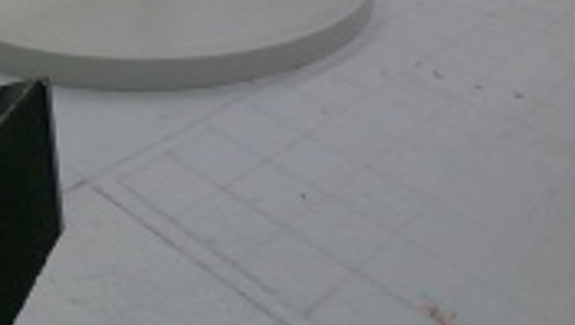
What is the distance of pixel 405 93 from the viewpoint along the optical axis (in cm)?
26.5

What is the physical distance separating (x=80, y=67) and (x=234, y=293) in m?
0.12

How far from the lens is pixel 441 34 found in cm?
31.3

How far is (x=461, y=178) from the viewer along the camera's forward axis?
8.66 inches

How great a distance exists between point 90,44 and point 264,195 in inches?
3.77

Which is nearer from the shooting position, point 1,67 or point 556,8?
point 1,67

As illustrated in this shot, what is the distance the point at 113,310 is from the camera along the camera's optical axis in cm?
16.5

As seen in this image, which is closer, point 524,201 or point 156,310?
point 156,310

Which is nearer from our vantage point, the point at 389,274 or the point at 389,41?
the point at 389,274

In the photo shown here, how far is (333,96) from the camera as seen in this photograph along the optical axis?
25.8 cm

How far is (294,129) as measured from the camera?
0.777ft

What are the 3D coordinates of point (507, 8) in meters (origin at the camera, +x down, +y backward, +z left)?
(-0.076, -0.348, -0.108)

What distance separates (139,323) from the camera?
16.3 centimetres

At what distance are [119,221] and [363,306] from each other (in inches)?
2.65

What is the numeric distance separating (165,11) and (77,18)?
35 millimetres

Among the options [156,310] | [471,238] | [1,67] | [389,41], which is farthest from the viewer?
[389,41]

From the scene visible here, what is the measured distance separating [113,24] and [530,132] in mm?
158

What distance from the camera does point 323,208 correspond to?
20.3 centimetres

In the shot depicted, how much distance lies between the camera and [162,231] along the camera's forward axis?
0.19 m

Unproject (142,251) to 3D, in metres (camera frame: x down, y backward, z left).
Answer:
(0.022, -0.183, 0.037)

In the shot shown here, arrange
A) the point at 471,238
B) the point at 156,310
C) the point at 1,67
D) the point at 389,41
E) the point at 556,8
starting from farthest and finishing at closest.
the point at 556,8 > the point at 389,41 > the point at 1,67 > the point at 471,238 > the point at 156,310

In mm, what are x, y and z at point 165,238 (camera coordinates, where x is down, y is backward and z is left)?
(19, -187, 32)
